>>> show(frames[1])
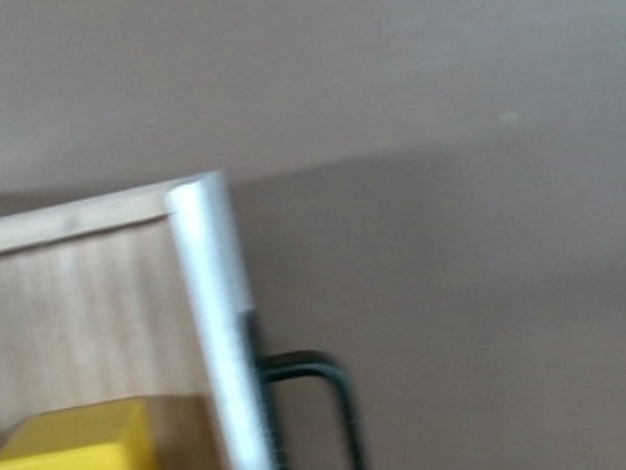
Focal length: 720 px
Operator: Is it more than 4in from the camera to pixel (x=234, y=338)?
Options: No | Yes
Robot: Yes
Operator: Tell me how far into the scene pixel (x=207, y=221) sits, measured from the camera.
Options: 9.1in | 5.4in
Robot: 9.1in
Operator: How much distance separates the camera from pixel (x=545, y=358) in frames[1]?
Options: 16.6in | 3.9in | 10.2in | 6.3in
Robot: 16.6in
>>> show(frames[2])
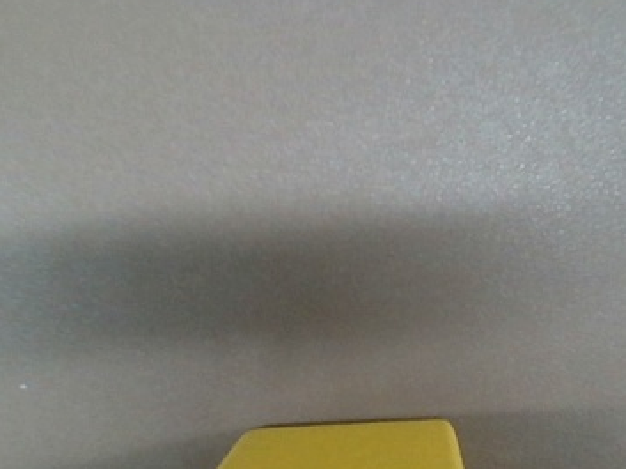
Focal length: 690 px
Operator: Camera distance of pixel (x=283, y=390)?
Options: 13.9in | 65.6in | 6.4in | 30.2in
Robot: 6.4in
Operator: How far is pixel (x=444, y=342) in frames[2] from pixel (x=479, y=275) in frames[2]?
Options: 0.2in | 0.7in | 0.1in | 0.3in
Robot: 0.7in
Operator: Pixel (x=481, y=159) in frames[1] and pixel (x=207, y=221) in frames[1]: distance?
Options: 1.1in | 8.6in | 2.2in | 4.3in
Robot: 8.6in
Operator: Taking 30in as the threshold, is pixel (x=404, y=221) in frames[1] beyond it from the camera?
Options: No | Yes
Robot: No
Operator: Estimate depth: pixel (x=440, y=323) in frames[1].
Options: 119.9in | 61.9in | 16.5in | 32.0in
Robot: 16.5in
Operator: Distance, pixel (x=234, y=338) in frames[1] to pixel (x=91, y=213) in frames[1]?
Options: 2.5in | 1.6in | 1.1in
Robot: 2.5in
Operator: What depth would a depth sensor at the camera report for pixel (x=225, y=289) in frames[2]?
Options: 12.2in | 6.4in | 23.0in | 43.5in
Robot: 6.4in
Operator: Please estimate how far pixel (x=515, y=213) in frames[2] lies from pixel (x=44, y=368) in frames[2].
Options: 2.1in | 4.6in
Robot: 4.6in
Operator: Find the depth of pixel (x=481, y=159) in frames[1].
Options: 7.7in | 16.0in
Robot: 16.0in
